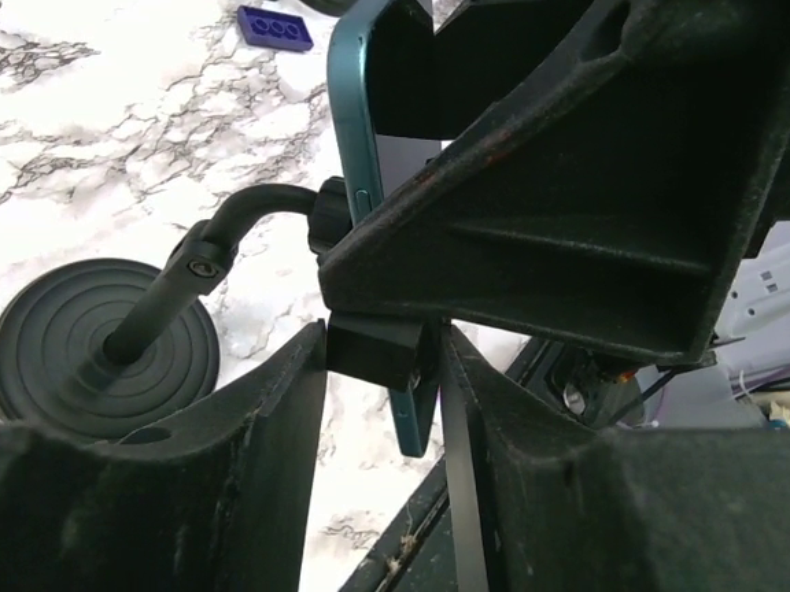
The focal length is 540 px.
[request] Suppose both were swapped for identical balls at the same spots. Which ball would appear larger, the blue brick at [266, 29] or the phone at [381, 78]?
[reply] the phone
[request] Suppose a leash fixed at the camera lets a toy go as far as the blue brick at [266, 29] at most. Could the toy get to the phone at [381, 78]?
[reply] yes
